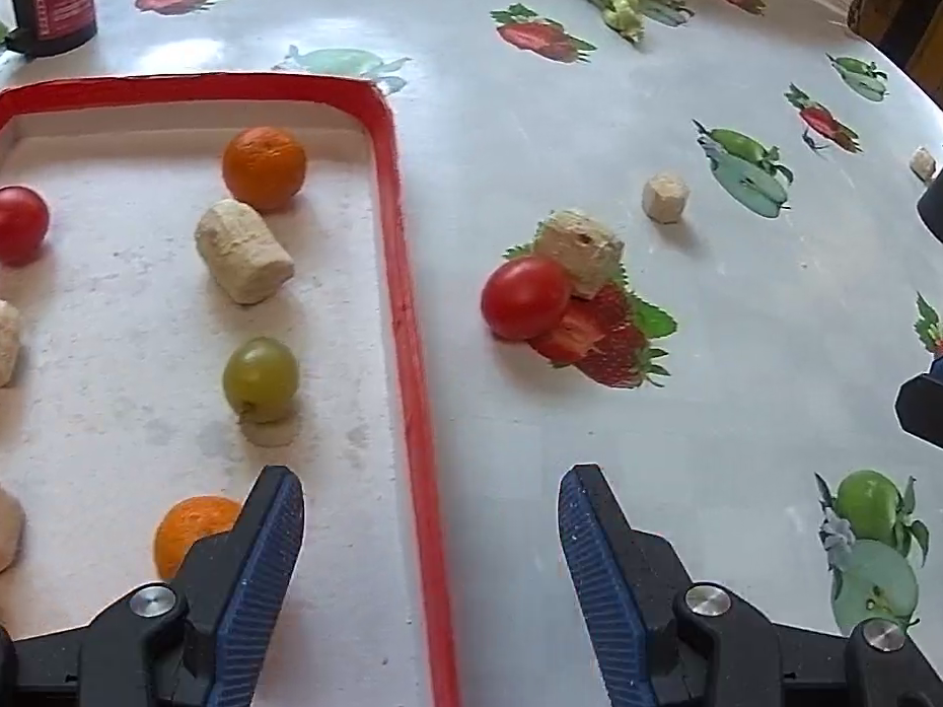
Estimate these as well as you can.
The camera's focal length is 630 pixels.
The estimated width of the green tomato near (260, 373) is 24 millimetres.
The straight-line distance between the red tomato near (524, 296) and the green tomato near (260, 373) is 100 millimetres.
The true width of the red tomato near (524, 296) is 37 millimetres.
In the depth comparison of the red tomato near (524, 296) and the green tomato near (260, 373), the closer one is the green tomato.
